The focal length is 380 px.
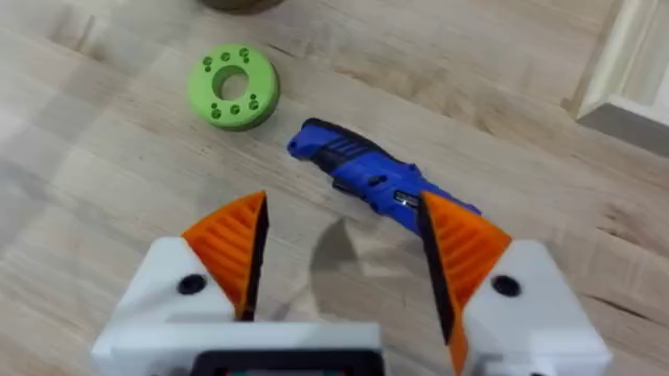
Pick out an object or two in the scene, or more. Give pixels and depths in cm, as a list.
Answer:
- screwdriver (361,178): 33.8 cm

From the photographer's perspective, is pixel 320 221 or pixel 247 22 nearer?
pixel 320 221

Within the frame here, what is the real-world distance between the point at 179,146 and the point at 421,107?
0.824ft

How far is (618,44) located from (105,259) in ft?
1.79

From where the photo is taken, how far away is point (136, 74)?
1.357 ft

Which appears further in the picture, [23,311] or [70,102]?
[70,102]

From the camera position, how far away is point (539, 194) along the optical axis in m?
0.36

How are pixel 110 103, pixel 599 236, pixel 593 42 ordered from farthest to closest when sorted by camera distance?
pixel 110 103
pixel 593 42
pixel 599 236

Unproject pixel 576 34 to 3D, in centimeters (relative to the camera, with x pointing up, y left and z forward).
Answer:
(14.7, -23.7, 38.1)

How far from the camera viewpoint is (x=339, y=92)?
1.284 feet

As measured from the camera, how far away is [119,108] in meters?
0.41

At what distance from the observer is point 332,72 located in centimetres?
39.5

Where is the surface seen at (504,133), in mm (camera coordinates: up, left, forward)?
(48, -160, 371)

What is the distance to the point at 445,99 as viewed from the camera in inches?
15.01

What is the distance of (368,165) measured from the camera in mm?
338

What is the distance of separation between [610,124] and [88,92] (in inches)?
20.70

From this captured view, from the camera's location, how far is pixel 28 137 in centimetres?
41.2

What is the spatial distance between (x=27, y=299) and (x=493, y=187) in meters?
0.47
